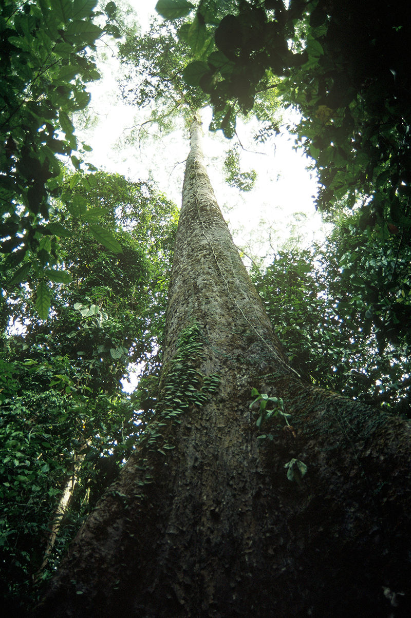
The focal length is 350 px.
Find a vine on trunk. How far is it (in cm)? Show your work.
Pixel: (180, 389)
Edge pixels: (157, 450), (199, 327)
Size in the image = sqrt((199 - 157)^2 + (450 - 327)^2) = 130 px
True size: about 90.0 cm
Depth = focal length * true size / size in the image = 350 * 90.0 / 130 = 242.3 cm
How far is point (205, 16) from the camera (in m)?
1.606
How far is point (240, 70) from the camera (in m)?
1.693
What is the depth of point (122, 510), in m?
1.808
